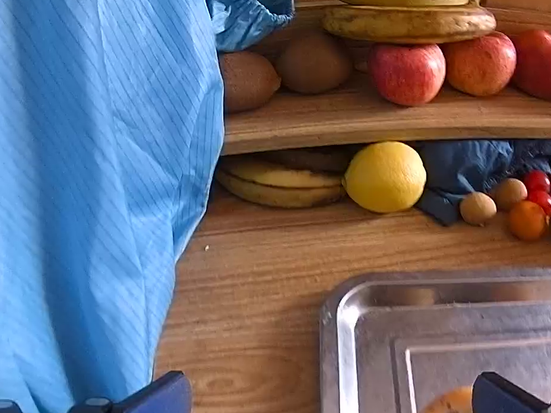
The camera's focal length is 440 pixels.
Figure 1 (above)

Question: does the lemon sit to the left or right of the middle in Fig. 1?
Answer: right

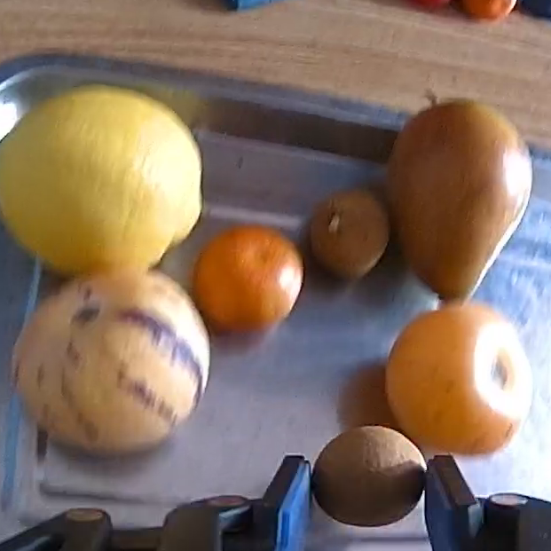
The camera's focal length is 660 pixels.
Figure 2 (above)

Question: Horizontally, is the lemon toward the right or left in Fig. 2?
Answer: left

